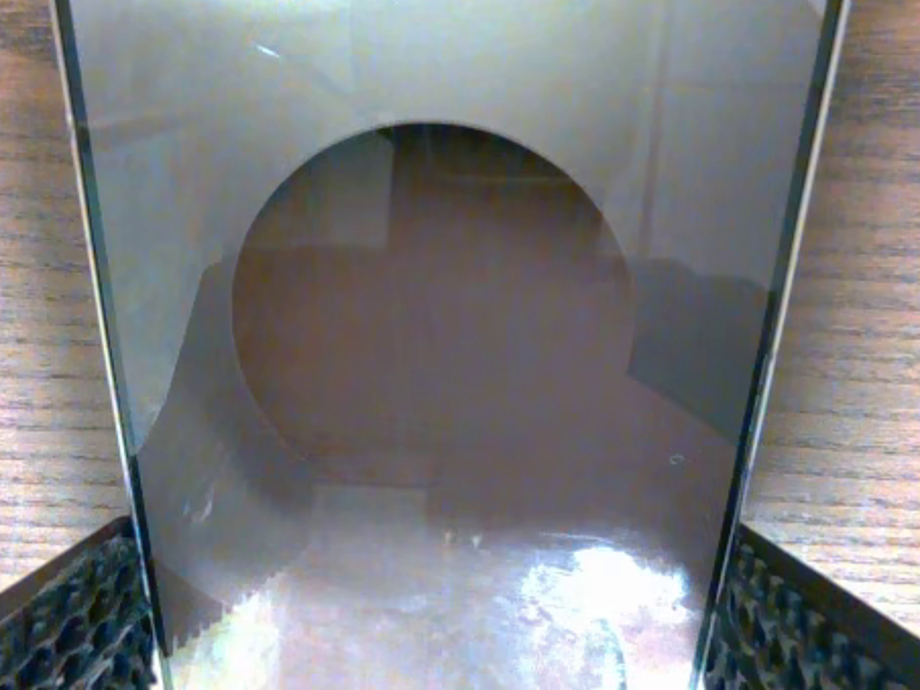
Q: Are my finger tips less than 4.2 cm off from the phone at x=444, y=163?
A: No.
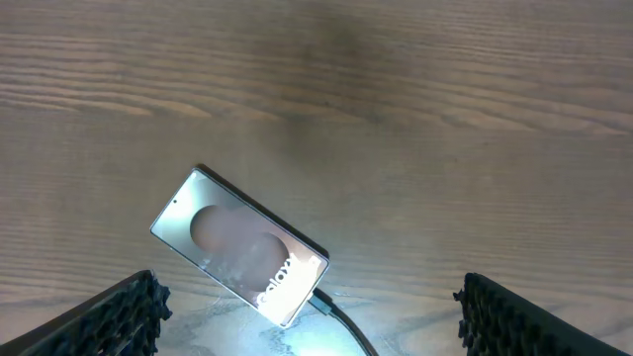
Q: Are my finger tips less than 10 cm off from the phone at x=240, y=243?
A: No.
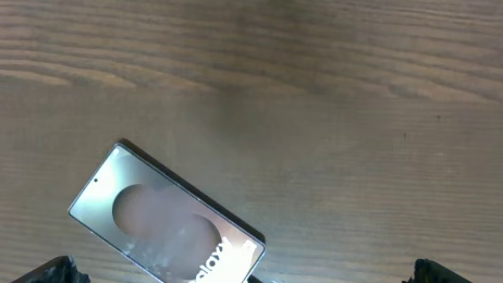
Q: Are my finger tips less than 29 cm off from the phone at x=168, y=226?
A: Yes.
